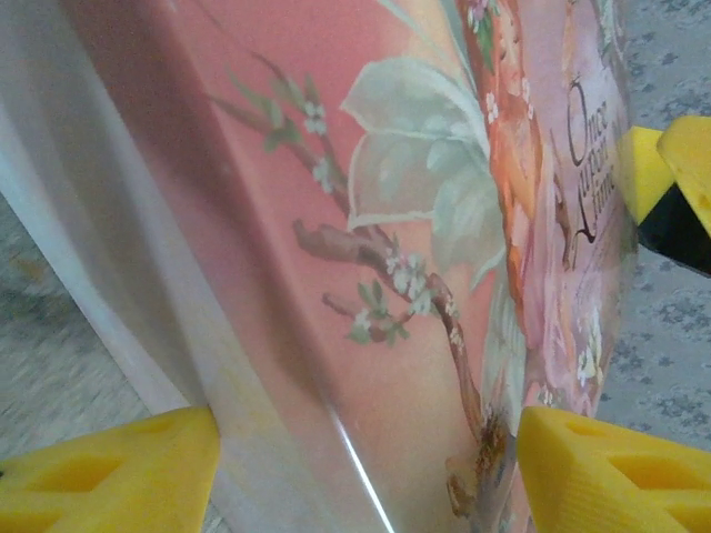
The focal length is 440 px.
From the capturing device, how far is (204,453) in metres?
0.087

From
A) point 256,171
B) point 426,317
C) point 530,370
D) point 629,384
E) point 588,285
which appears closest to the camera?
point 256,171

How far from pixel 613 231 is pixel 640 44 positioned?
0.432 meters

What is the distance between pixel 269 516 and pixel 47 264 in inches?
3.06

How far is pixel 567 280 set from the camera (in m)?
0.140

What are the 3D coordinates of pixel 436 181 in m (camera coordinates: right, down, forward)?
(0.014, -0.016, 0.080)

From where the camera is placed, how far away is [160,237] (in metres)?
0.065

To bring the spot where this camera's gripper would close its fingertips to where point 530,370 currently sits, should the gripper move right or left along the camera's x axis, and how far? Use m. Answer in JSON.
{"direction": "right", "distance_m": 0.043}

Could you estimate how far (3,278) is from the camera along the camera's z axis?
0.309ft

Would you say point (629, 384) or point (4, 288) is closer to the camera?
point (4, 288)

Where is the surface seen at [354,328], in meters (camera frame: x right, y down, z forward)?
(-0.001, 0.009, 0.065)

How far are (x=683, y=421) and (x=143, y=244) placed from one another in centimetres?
63.9

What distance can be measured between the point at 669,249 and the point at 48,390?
291 mm

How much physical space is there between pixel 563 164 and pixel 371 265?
99mm

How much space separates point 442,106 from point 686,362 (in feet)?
1.896

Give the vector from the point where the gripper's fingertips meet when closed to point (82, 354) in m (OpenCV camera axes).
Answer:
(-0.070, -0.013, 0.014)

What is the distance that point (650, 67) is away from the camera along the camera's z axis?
491 mm

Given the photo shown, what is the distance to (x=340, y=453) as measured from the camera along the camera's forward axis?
6.7 centimetres

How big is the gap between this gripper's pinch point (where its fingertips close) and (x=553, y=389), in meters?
0.066

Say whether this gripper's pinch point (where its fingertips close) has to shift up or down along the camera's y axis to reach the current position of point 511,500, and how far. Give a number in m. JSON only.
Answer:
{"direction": "down", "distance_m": 0.021}

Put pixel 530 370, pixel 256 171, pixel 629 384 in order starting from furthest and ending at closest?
pixel 629 384 > pixel 530 370 > pixel 256 171

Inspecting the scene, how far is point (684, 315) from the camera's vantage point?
500 mm

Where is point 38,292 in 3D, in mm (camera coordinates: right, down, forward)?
(-74, 6, 99)

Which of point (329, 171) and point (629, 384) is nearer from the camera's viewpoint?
point (329, 171)

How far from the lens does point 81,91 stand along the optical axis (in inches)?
2.29

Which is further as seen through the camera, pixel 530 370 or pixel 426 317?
pixel 530 370

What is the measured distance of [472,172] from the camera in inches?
3.51
